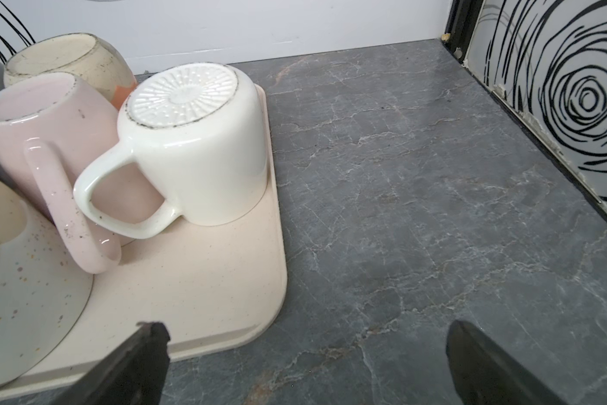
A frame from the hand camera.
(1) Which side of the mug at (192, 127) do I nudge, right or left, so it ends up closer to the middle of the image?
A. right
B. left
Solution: B.
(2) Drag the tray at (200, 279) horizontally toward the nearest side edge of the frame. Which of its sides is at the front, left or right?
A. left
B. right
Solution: A.
